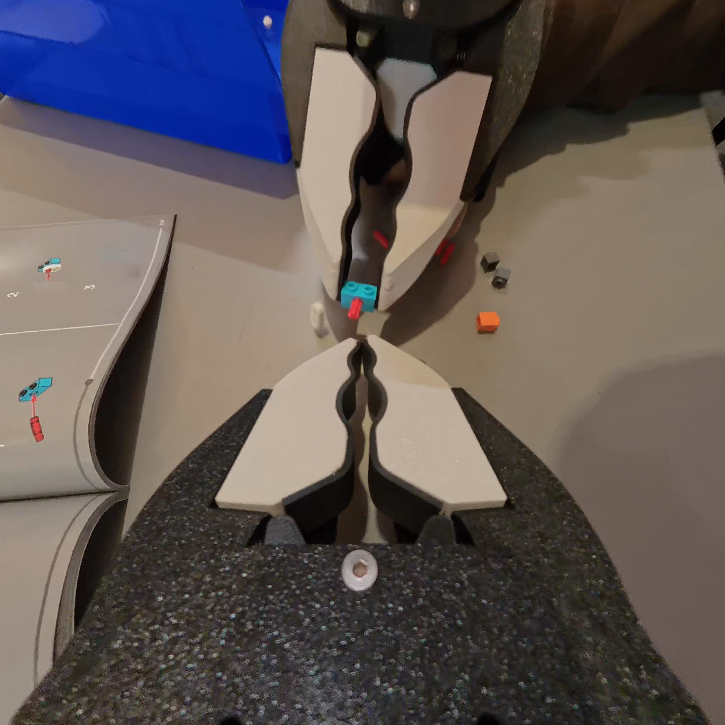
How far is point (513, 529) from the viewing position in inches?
2.33

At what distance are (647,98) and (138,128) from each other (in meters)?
0.405

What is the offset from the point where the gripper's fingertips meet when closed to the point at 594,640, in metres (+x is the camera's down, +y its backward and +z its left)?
(0.048, 0.102, -0.033)

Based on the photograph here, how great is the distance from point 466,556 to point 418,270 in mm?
111

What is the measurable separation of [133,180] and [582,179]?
323 millimetres

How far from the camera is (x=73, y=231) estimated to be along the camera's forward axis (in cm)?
20.6

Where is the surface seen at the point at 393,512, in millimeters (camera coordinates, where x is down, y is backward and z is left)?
(36, -73, -7)

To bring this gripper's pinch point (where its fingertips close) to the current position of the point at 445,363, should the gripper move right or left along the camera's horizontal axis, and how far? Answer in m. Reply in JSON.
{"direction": "right", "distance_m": 0.047}

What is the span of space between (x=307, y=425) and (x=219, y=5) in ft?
0.654

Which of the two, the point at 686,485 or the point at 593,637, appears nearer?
the point at 593,637

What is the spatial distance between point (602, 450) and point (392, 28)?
202 mm

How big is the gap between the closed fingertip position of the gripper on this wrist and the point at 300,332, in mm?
50

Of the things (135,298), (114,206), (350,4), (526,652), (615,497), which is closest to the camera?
(526,652)

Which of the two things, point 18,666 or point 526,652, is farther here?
point 18,666

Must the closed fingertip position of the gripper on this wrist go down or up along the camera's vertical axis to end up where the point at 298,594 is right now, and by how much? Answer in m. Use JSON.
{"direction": "down", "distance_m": 0.045}

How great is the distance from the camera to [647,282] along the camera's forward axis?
0.601ft

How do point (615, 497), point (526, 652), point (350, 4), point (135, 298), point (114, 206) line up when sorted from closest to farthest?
point (526, 652) < point (350, 4) < point (615, 497) < point (135, 298) < point (114, 206)

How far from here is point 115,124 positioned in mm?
247

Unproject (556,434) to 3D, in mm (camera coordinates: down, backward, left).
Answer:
(36, -154, -99)

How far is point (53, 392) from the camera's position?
0.138 metres

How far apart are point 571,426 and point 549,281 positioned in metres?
0.087

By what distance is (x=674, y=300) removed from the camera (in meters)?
0.178

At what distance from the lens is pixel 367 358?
0.392 feet

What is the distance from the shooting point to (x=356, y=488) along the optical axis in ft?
0.488

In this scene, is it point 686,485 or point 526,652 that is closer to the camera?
point 526,652

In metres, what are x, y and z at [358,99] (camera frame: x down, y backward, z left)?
(-0.101, -0.117, 0.001)

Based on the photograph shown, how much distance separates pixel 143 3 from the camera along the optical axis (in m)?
0.153
